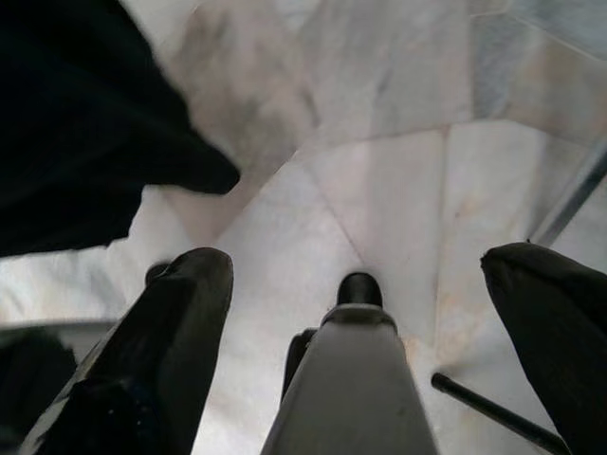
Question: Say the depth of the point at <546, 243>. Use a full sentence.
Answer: Looking through the camera, the point at <546, 243> is about 557 mm away.

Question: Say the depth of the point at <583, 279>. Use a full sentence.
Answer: Looking through the camera, the point at <583, 279> is about 71 mm away.

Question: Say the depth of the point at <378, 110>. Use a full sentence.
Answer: Looking through the camera, the point at <378, 110> is about 611 mm away.

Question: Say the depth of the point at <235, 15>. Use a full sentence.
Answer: Looking through the camera, the point at <235, 15> is about 650 mm away.

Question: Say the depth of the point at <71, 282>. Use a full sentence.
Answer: Looking through the camera, the point at <71, 282> is about 666 mm away.

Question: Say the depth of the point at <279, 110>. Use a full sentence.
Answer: Looking through the camera, the point at <279, 110> is about 631 mm away.

